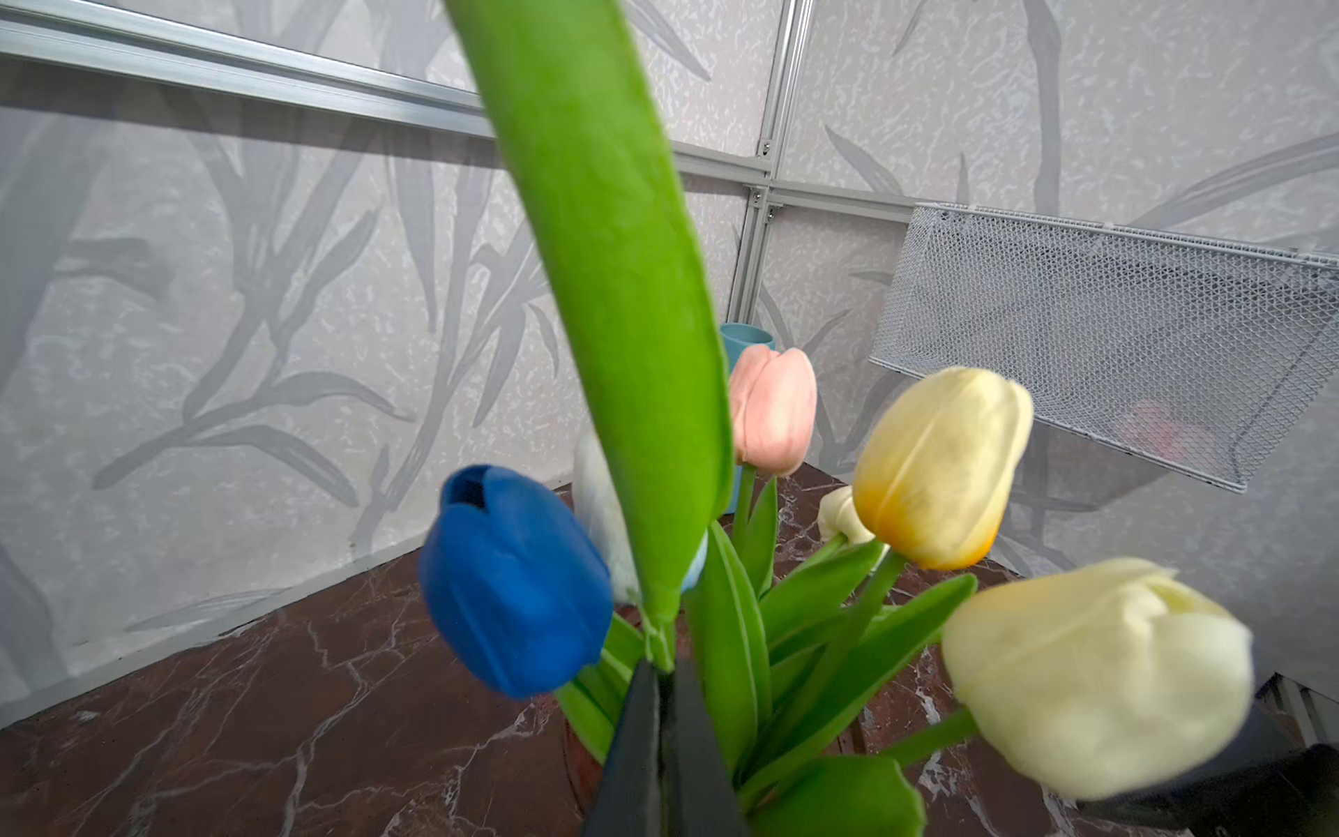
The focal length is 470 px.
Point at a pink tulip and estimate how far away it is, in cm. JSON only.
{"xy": [774, 388], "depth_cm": 15.6}
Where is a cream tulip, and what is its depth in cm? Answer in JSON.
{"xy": [1099, 667], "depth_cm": 7.8}
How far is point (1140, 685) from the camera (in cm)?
7.5
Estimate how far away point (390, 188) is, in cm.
40.1
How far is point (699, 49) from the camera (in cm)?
58.0
